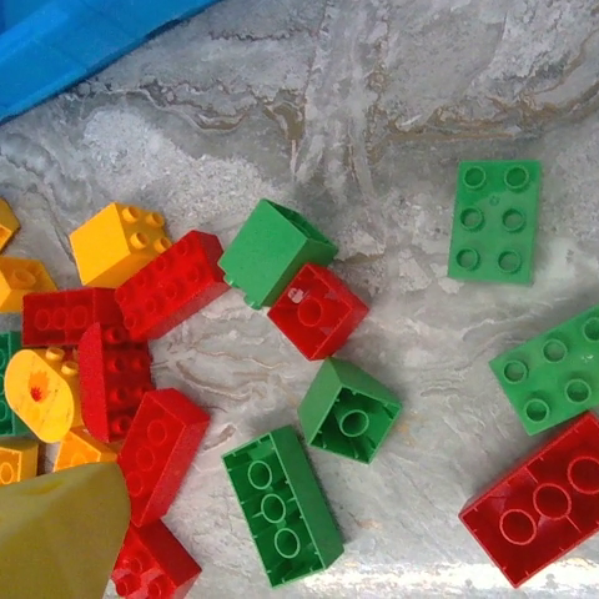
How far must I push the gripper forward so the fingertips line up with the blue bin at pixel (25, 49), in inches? Looks like 8.9 in.
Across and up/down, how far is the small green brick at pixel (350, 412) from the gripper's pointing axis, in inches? Shift 0.2 in left and 2.3 in down.
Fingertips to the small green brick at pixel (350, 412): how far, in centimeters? 11.3 cm away.
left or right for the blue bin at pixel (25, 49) Should be left.
